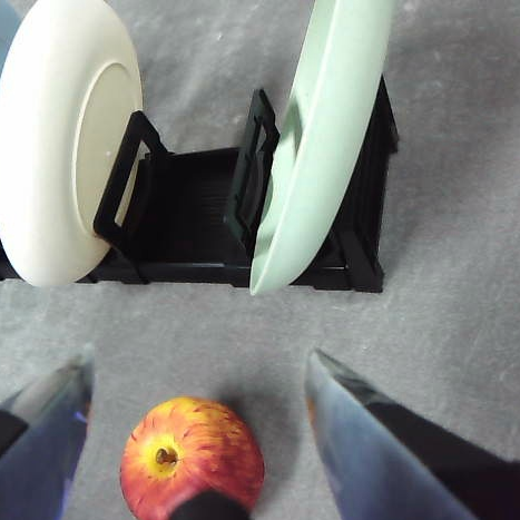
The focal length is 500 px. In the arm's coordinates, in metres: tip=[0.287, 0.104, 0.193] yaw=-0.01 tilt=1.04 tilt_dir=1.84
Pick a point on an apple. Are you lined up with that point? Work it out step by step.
Apple: pixel (190, 448)
Going straight down, the gripper lands at: (341, 491)
Error right in the picture ≈ -0.059 m
Error up in the picture ≈ 0.012 m
Picture right, in the arm's axes = (cos(yaw), sin(yaw)) = (cos(-0.01), sin(-0.01)) = (1.000, -0.010)
Picture up, in the arm's axes = (-sin(yaw), cos(yaw)) = (0.010, 1.000)
Move = error right × picture right + error up × picture up = -0.059 × (1.000, -0.010) + 0.012 × (0.010, 1.000) = (-0.059, 0.013) m
Target = tip + move = (0.287, 0.104) + (-0.059, 0.013) = (0.228, 0.117) m
Length of the move = √((-0.059)² + 0.013²) = 0.060 m
Lined up (within 0.02 m)? 0.060 ≥ 0.02, so no
